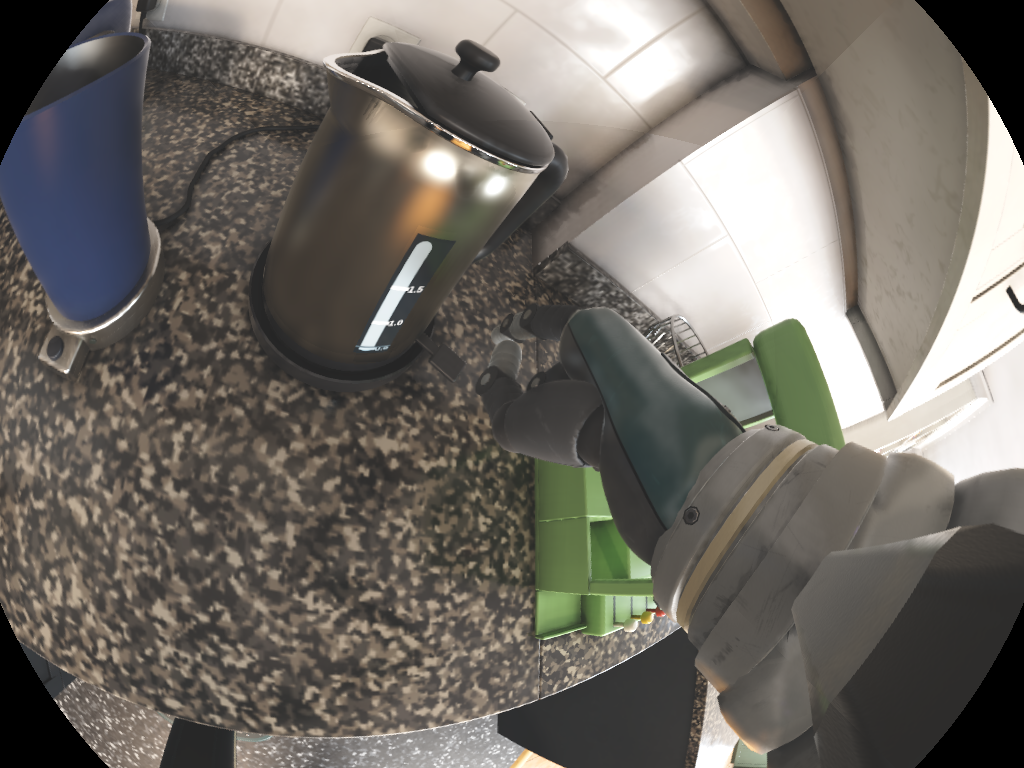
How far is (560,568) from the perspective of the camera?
0.28 meters

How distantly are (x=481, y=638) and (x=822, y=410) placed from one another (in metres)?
0.32

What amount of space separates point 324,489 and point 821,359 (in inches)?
46.59

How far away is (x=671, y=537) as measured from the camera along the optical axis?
0.200ft

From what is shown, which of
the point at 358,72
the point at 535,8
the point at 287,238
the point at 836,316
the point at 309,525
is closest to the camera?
the point at 358,72

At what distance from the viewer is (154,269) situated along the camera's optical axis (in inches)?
5.51

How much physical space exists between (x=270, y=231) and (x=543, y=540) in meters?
0.41

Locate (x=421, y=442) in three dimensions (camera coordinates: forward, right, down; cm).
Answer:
(28.5, -7.9, 5.1)

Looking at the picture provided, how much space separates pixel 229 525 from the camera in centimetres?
15.8

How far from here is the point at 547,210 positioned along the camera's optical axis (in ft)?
1.69

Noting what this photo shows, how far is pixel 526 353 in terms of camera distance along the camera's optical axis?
419 mm

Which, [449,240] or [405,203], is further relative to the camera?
[449,240]

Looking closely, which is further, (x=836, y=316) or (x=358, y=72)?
(x=836, y=316)

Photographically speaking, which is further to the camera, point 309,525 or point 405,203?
point 309,525

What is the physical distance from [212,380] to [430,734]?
144.3cm

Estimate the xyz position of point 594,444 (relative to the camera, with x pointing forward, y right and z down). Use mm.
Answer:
(95, 24, 18)

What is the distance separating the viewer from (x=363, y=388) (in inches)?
10.15

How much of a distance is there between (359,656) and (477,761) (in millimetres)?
1502

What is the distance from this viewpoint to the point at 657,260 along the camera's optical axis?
46.9 cm

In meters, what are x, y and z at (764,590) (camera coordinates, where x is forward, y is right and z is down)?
(0.036, 0.041, 0.033)

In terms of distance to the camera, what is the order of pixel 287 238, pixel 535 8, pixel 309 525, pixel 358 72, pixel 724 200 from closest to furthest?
pixel 358 72 → pixel 287 238 → pixel 309 525 → pixel 535 8 → pixel 724 200

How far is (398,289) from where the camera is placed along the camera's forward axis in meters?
0.18

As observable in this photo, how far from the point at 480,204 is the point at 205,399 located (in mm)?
232
